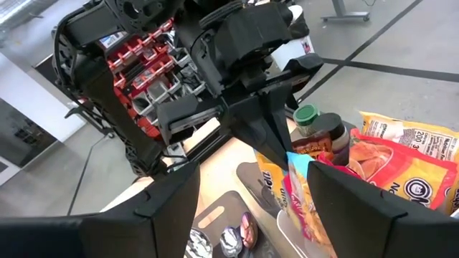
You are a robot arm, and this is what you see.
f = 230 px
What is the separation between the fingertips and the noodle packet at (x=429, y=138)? ~24.7 cm.
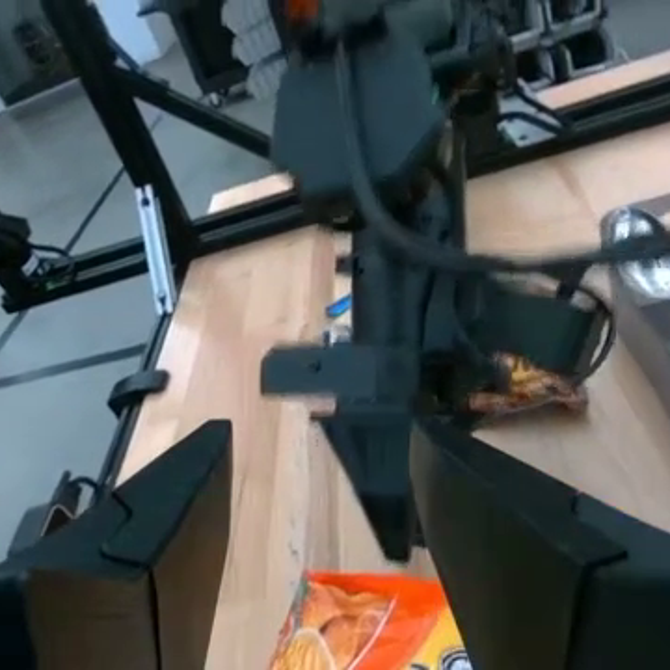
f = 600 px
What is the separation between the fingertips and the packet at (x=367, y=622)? ~21.5 cm.
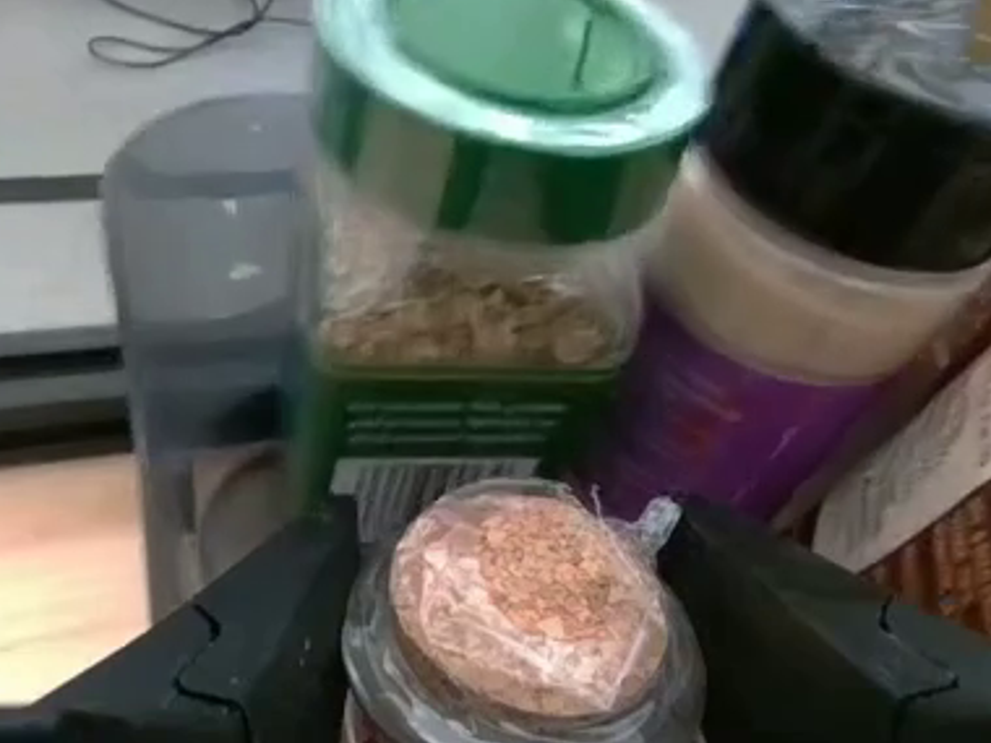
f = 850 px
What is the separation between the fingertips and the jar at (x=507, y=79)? ~5.5 cm.
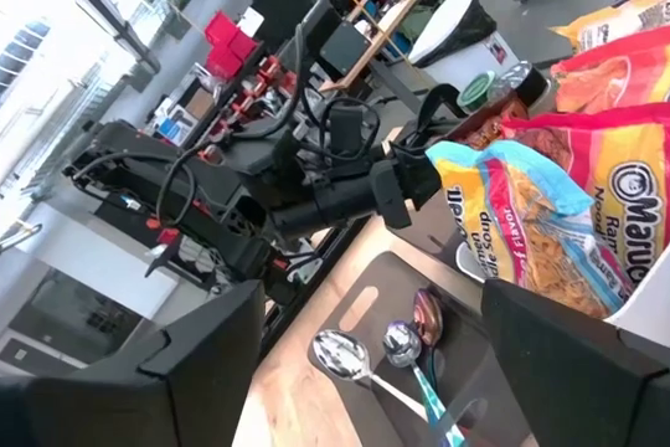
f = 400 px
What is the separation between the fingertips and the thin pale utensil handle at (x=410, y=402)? ~27.1 cm.
